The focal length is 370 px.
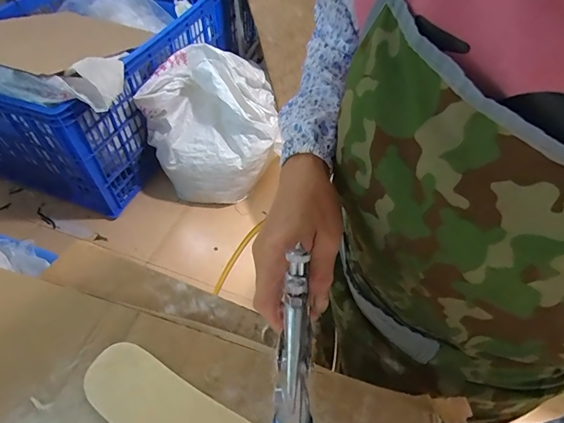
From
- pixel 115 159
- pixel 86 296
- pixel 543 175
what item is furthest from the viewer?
pixel 115 159

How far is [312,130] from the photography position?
1.036 ft

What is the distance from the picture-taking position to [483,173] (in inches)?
7.72

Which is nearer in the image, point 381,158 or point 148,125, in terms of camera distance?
point 381,158

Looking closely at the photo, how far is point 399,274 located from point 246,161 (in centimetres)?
111.8

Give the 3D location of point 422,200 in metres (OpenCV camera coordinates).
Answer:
(0.087, -0.007, 0.229)

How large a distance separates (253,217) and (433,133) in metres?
1.302

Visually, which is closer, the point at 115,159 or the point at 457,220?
the point at 457,220

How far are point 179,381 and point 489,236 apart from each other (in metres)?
0.318

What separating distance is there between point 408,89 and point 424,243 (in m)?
0.096

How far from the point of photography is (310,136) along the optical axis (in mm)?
314

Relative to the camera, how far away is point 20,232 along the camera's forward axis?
4.387ft

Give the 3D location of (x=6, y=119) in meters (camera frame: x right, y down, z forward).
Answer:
(-0.851, -0.285, 1.120)

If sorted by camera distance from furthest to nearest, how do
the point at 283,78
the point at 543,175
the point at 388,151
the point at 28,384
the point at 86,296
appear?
1. the point at 283,78
2. the point at 86,296
3. the point at 28,384
4. the point at 388,151
5. the point at 543,175

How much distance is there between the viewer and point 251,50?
78.78 inches

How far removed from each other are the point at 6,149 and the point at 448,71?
5.074 feet

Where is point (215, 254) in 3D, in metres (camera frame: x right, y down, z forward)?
(-0.247, 0.158, 1.365)

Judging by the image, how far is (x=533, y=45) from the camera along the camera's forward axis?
0.163 m

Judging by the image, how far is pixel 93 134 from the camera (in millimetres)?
1200

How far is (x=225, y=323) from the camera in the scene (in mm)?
446

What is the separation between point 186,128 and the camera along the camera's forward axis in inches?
53.36

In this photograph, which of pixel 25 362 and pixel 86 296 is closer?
pixel 25 362

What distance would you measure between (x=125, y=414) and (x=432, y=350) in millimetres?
299
